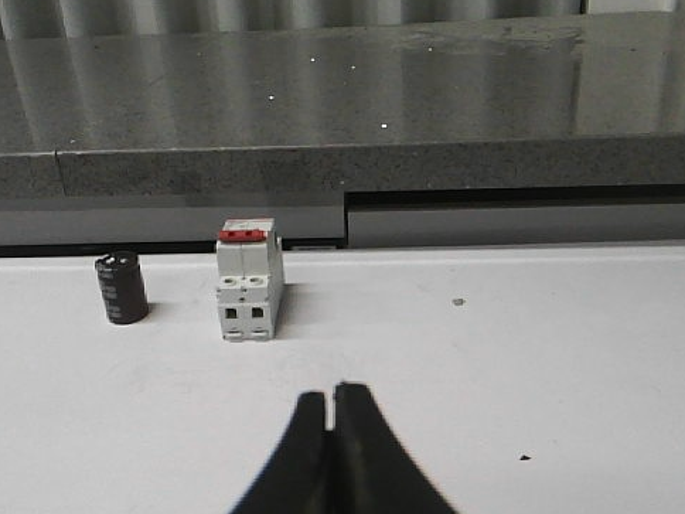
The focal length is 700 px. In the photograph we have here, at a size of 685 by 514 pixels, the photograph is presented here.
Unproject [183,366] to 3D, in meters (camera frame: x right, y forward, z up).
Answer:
(-0.104, 0.455, -0.071)

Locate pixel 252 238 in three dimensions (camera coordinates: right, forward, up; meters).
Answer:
(-0.060, 0.461, 0.012)

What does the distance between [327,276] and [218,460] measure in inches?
8.28

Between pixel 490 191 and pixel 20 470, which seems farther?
pixel 490 191

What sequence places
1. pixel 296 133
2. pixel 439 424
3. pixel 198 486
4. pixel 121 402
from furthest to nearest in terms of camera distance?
pixel 296 133 → pixel 121 402 → pixel 439 424 → pixel 198 486

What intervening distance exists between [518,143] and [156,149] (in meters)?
0.28

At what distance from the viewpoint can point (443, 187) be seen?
1.833 feet

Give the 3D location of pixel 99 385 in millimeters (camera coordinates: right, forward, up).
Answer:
(-153, 439, -81)

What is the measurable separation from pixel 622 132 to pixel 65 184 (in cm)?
43.9

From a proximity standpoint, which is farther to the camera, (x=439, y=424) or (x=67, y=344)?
(x=67, y=344)

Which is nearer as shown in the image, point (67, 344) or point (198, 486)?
point (198, 486)

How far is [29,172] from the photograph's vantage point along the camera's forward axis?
21.86 inches

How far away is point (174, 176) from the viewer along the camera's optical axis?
1.827 ft

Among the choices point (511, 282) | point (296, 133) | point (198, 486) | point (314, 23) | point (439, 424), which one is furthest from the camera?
point (314, 23)

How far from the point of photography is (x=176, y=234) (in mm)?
596

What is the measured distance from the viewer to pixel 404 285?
21.13 inches

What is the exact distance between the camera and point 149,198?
0.57 m

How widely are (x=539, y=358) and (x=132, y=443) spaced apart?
252 millimetres

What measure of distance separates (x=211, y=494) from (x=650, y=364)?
10.78 inches

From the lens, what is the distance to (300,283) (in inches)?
21.46

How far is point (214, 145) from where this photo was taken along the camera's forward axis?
0.56 m

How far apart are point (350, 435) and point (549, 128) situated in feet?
1.68

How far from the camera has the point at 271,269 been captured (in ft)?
1.56
